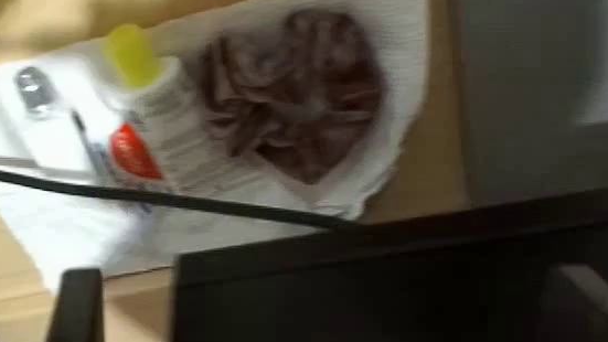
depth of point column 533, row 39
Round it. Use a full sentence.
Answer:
Relative to the camera, point column 533, row 39 sits at a depth of 45 centimetres.
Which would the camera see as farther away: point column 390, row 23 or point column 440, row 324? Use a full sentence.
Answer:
Looking at point column 390, row 23 and point column 440, row 324, the one further back is point column 390, row 23.
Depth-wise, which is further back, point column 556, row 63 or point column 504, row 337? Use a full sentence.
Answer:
Comparing how far point column 556, row 63 and point column 504, row 337 are from the camera, the farther is point column 556, row 63.
